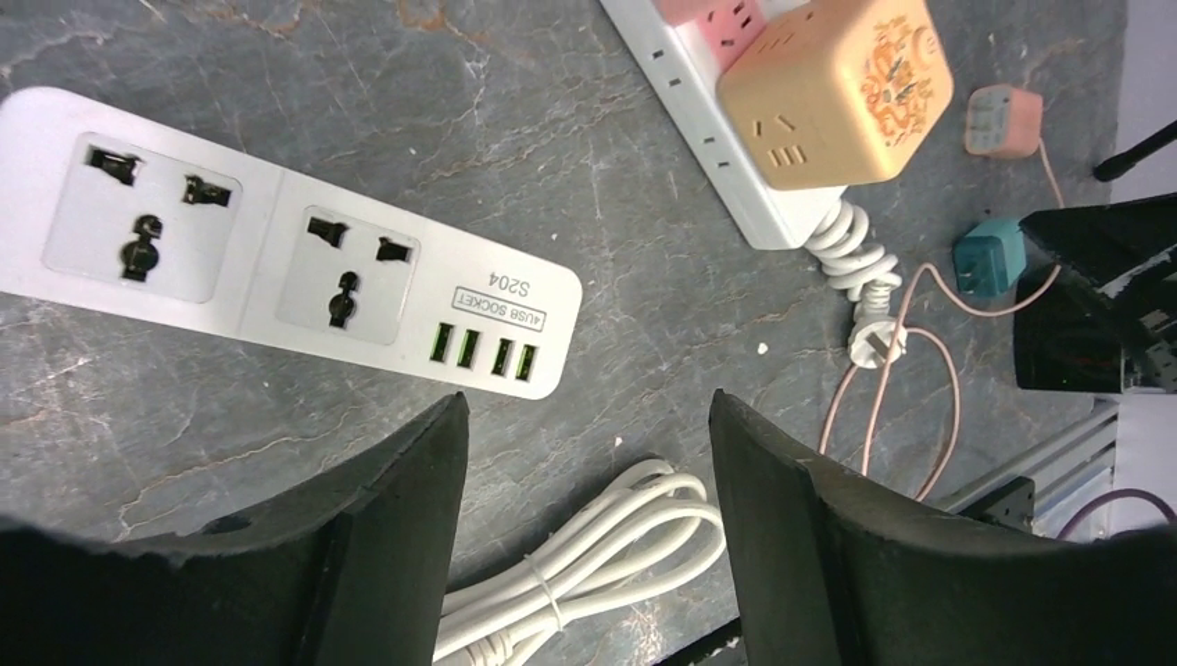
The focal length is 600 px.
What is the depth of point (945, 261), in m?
0.406
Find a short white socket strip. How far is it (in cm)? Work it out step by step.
Position in the image: (278, 264)
Opposite edges: (262, 344), (297, 173)
Size in pixels = √((297 − 262)² + (344 − 173)²) = 175 px
Real size ≈ 4.8 cm
Depth = focal length × real size ÷ size in pixels = 600 × 4.8 ÷ 175 = 16.5 cm
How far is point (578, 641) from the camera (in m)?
0.275
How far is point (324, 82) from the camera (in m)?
0.191
